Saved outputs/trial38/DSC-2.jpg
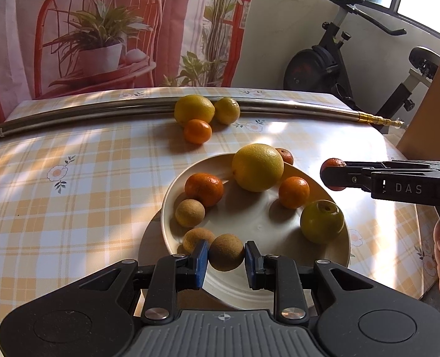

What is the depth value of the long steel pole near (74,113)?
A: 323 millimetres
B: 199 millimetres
A
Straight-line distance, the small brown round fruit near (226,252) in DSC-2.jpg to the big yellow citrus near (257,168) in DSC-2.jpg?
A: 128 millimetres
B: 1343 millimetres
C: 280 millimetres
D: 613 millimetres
A
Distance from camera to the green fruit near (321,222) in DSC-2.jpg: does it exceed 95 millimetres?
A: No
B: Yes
B
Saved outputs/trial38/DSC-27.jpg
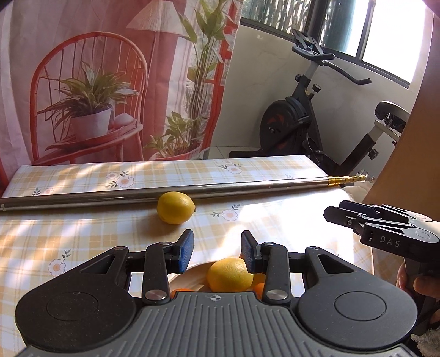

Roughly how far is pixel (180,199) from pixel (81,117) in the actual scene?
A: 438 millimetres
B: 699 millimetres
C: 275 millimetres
A
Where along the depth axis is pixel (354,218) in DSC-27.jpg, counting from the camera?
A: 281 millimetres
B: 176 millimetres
B
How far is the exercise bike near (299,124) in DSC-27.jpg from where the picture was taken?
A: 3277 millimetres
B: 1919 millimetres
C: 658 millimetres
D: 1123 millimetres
D
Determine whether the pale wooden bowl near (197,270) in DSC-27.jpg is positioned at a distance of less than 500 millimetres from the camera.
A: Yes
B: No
A
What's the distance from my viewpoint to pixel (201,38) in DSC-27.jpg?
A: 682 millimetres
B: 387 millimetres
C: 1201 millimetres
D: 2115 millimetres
A
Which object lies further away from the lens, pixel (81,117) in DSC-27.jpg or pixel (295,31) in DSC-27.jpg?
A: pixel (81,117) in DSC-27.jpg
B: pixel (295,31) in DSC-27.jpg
B
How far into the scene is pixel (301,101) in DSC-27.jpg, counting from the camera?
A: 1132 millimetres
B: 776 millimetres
A
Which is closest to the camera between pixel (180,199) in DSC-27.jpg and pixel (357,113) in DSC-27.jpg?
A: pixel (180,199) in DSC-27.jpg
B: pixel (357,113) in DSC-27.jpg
A
